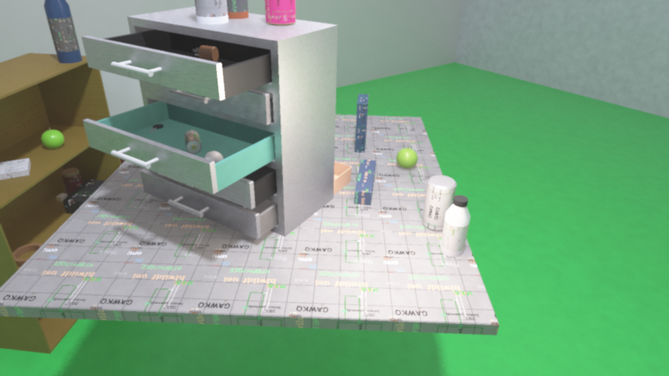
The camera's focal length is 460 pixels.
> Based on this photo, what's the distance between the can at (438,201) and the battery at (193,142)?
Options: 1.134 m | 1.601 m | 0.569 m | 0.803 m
0.569 m
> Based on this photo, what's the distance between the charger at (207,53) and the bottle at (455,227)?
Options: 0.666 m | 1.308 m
0.666 m
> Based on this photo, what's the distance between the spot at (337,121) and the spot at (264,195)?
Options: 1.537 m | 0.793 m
0.793 m
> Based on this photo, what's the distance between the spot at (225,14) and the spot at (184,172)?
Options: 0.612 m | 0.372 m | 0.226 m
0.372 m
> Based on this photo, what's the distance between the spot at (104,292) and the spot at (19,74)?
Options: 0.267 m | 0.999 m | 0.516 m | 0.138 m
0.999 m
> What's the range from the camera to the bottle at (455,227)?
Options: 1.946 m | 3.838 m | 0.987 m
0.987 m
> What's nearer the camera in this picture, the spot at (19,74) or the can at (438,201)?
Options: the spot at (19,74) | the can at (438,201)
the can at (438,201)
